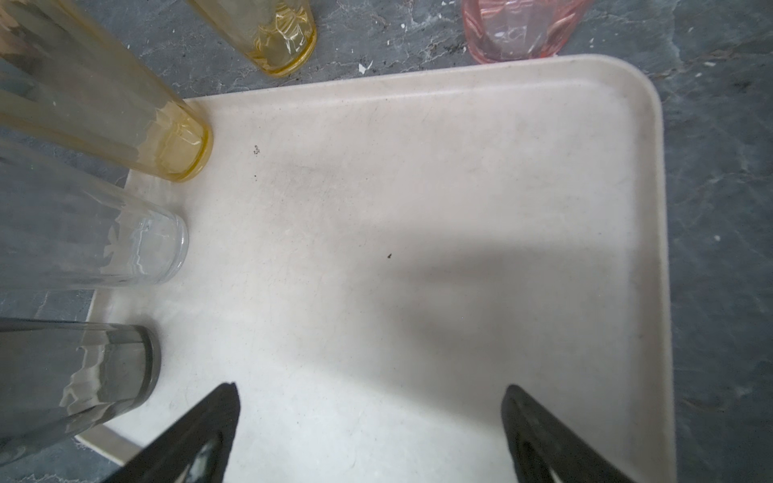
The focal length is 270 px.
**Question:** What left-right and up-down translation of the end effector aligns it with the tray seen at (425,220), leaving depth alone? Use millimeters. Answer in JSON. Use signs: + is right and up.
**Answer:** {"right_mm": 36, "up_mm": 23}

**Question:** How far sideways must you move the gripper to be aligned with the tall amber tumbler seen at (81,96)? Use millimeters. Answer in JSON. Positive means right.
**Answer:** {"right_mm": -166}

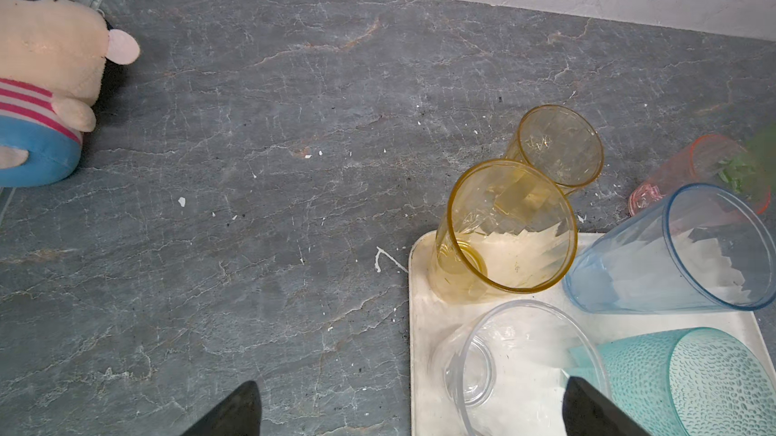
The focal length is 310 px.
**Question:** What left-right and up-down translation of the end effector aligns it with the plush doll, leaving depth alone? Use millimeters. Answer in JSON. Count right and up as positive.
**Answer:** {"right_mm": -312, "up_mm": 86}

